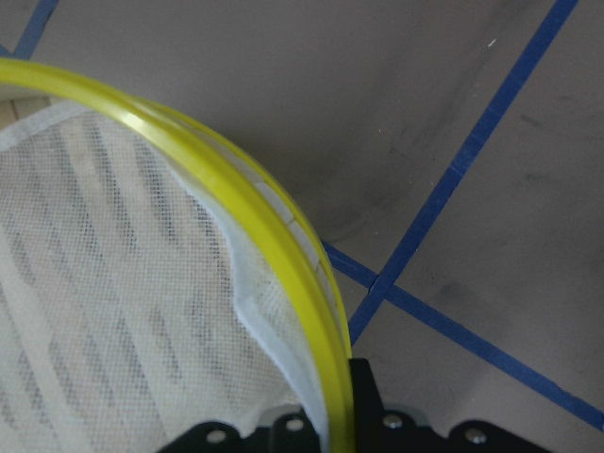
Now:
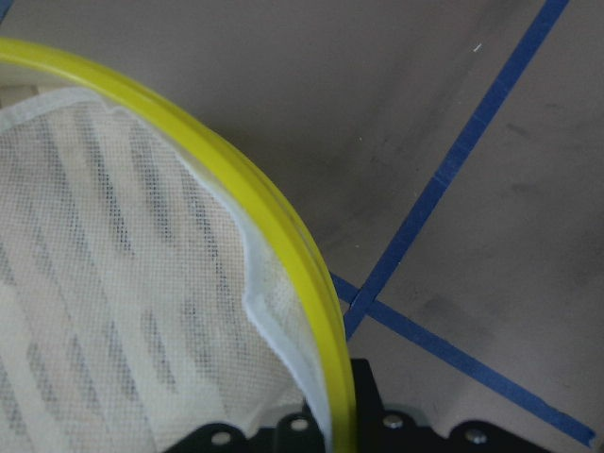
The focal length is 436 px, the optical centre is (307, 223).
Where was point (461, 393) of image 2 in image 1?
[477, 376]
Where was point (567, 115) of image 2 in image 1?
[579, 107]
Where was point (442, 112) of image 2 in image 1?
[457, 105]
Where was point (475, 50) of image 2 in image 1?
[490, 45]
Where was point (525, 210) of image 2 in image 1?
[538, 199]
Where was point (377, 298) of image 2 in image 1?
[396, 283]
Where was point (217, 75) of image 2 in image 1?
[244, 71]
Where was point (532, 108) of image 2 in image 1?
[545, 100]
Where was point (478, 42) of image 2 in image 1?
[493, 38]
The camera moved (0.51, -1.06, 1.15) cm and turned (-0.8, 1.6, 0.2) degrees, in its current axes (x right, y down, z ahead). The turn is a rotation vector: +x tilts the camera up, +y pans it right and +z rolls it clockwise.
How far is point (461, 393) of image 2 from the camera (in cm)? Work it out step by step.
Same point in image 1: (477, 376)
Lens distortion: small
With the camera's turn undone = (477, 376) rotated by (0.8, -1.6, -0.2) degrees = (463, 367)
Parallax in y = 367 - 393 = -26 px
Pixels from centre = 367 - 223 = 144 px
Depth = (focal length * move down - pixels from centre * move ahead) / parallax = (436 * (-1.06) - 144 * 1.15) / (-26) = (-462.16 - 165.6) / (-26) = -627.76 / (-26) = 24.1 cm
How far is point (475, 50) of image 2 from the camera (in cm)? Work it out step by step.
Same point in image 1: (490, 45)
Lens distortion: small
With the camera's turn undone = (490, 45) rotated by (0.8, -1.6, -0.2) degrees = (476, 39)
Parallax in y = 39 - 50 = -11 px
Pixels from centre = 39 - 223 = -184 px
Depth = (focal length * move down - pixels from centre * move ahead) / parallax = (436 * (-1.06) - (-184) * 1.15) / (-11) = (-462.16 - (-211.6)) / (-11) = -250.56 / (-11) = 22.8 cm
